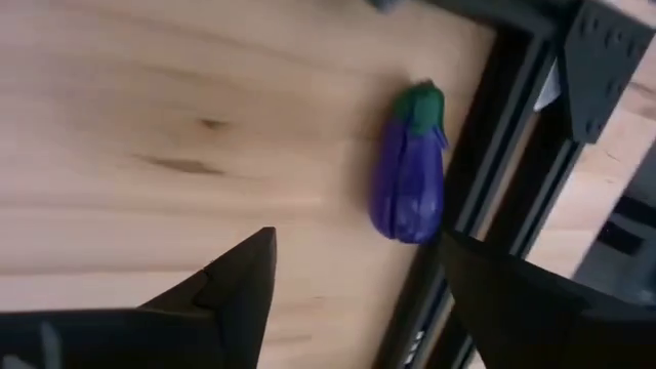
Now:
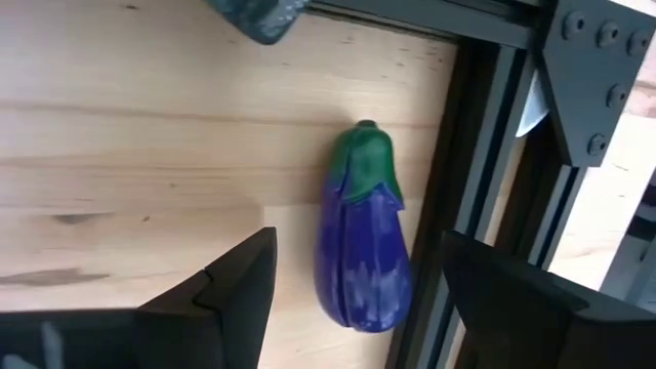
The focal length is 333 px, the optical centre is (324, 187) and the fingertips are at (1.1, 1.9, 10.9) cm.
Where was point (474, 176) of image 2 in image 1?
[496, 138]
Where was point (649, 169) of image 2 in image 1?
[635, 162]
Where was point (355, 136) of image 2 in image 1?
[418, 91]
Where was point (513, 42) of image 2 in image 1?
[542, 34]
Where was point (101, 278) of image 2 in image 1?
[220, 173]
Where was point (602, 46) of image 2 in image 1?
[608, 47]
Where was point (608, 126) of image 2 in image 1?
[605, 111]
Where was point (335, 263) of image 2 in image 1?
[391, 185]
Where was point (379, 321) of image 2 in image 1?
[416, 235]
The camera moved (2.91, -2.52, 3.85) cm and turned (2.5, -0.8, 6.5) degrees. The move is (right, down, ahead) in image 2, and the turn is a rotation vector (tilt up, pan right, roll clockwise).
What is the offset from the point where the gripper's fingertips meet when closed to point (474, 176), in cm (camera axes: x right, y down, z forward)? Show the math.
Match in image 1: (496, 138)
Lens distortion: small
With the camera's turn undone = (496, 138) rotated by (-2.5, 0.8, -6.5) degrees = (495, 133)
Shift in y = 133 − 176 = -43 px
Pixels from centre = 133 − 187 = -54 px
Depth = (focal length × move down − pixels from centre × move ahead) ÷ shift = (333 × (-2.52) − (-54) × 3.85) ÷ (-43) = (-839.16 − (-207.9)) ÷ (-43) = -631.26 ÷ (-43) = 14.7 cm
Right of the camera = (x − centre x) × depth ÷ focal length = (474 − 324) × 14.7 ÷ 333 = 6.6 cm
Down from the camera = (y − centre y) × depth ÷ focal length = (176 − 187) × 14.7 ÷ 333 = -0.5 cm
From the fingertips = (right, down, depth) − fingertips = (6.6, -0.5, 14.7) − (1.1, 1.9, 10.9) = (5.5, -2.4, 3.8) cm
If I closed now, would that point be between the fingertips? no
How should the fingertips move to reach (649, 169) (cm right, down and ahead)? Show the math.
Match in image 1: (635, 162)
Lens distortion: small
With the camera's turn undone = (635, 162) rotated by (-2.5, 0.8, -6.5) degrees = (638, 141)
Shift in y = 141 − 169 = -28 px
Pixels from centre = 141 − 187 = -46 px
Depth = (focal length × move down − pixels from centre × move ahead) ÷ shift = (333 × (-2.52) − (-46) × 3.85) ÷ (-28) = (-839.16 − (-177.1)) ÷ (-28) = -662.06 ÷ (-28) = 23.6 cm
Right of the camera ≈ 23.3 cm
Down from the camera ≈ -1.3 cm
From the fingertips = (right, down, depth) − fingertips = (23.3, -1.3, 23.6) − (1.1, 1.9, 10.9) = (22.2, -3.2, 12.7) cm
If I closed now, would that point be between the fingertips? no
